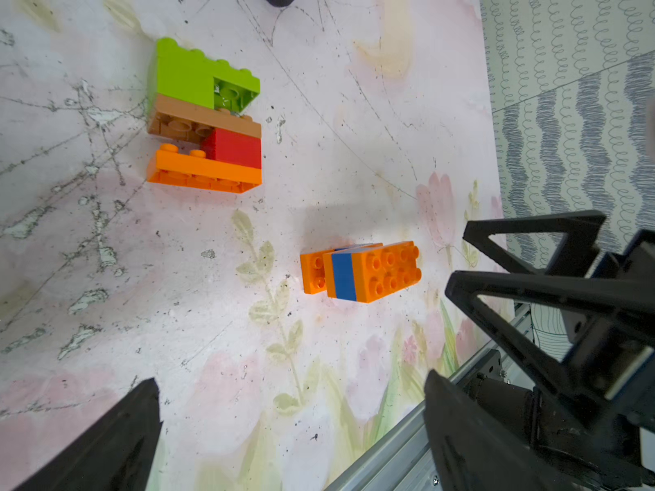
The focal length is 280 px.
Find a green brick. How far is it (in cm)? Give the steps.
Position in the image: (188, 77)
Edge pixels: (150, 68), (259, 81)
Size in pixels = √((259 - 150)² + (81 - 68)²) = 110 px
Actual size ≈ 6.5 cm
Depth = focal length · actual size / size in pixels = 280 · 6.5 / 110 = 16.5 cm
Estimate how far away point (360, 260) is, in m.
0.184
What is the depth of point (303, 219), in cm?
24.0
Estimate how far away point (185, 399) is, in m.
0.174
